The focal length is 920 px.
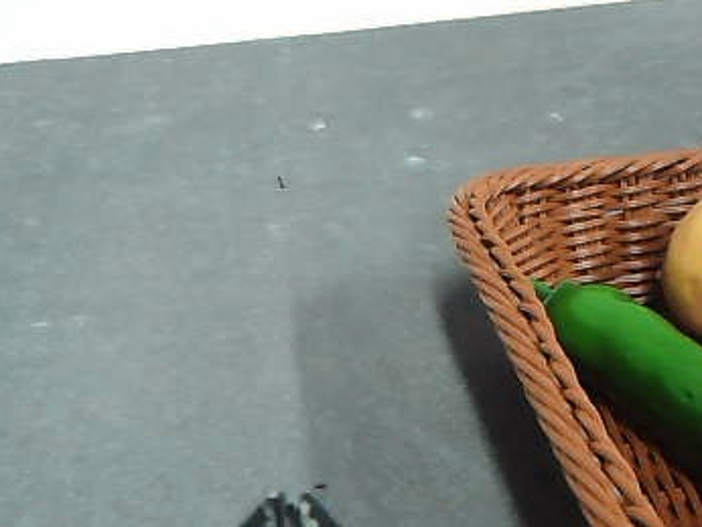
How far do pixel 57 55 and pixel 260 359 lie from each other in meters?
0.452

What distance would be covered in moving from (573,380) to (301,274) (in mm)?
198

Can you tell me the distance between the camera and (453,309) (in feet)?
1.286

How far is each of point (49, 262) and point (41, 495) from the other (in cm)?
16.6

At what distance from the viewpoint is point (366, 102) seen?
0.608 meters

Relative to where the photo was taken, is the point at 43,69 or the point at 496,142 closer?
the point at 496,142

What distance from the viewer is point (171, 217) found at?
0.476 m

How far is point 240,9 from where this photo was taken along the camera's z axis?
72.7cm

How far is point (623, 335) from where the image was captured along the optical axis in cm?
29.8

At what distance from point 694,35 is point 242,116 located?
33.1 centimetres

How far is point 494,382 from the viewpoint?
347mm

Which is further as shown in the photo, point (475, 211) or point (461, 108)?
point (461, 108)

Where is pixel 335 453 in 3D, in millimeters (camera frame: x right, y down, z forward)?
(-5, 66, 314)

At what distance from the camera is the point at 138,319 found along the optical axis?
0.393 metres

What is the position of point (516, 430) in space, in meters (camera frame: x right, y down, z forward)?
(0.057, 0.058, 0.322)

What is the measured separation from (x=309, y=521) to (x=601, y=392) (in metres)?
0.208

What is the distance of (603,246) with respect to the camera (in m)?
0.364

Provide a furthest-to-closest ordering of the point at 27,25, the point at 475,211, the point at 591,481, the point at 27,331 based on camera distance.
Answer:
the point at 27,25 > the point at 27,331 > the point at 475,211 > the point at 591,481

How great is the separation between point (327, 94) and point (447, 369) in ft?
1.044

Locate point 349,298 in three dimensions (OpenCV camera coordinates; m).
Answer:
(0.000, 0.016, 0.402)

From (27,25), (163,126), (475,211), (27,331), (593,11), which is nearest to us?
(475,211)

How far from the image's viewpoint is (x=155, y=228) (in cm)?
46.7
